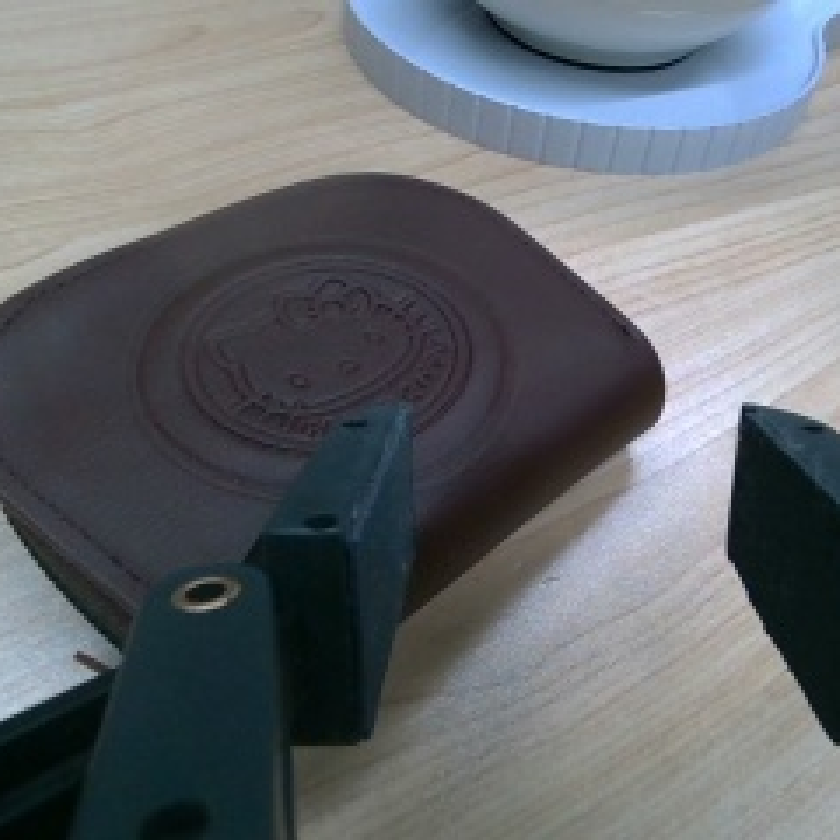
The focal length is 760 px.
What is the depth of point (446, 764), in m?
0.12
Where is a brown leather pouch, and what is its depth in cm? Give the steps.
Location: (162, 376)
Opposite edges: (14, 524), (600, 301)
Span in the image = sqrt((600 - 14)^2 + (524 - 301)^2) = 627 px
Physical span: about 10.4 cm
Distance = focal length * physical span / span in the image = 760 * 10.4 / 627 = 12.6 cm
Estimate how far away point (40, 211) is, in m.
0.19
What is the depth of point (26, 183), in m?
0.19
